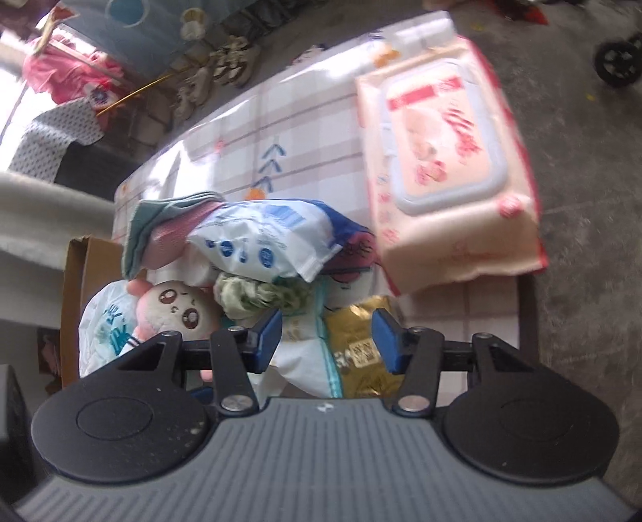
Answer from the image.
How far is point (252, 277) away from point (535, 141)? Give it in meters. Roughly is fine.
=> about 0.70 m
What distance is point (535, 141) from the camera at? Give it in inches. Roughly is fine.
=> about 22 in
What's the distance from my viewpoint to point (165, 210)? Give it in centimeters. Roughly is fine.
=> about 25 cm
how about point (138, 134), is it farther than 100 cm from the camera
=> yes
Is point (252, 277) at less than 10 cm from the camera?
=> no
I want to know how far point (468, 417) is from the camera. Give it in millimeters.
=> about 48 mm
